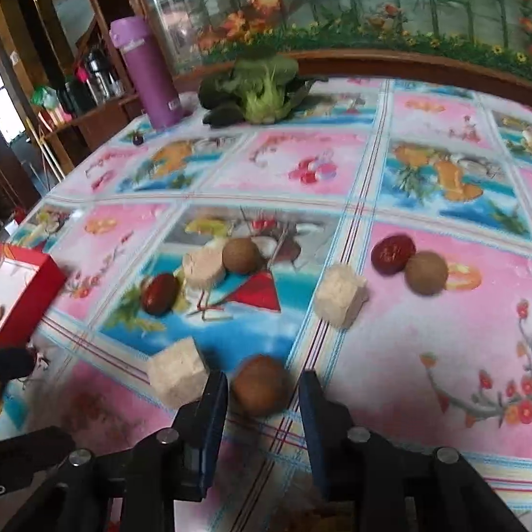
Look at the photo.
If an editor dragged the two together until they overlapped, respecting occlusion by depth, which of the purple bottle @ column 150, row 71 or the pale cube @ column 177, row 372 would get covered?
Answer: The purple bottle
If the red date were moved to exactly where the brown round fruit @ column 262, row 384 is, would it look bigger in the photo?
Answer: Yes
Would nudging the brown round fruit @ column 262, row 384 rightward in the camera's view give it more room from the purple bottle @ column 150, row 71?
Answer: Yes
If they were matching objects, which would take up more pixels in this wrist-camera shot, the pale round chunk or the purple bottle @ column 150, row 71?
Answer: The pale round chunk
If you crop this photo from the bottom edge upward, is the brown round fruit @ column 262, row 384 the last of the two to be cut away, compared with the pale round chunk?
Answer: No
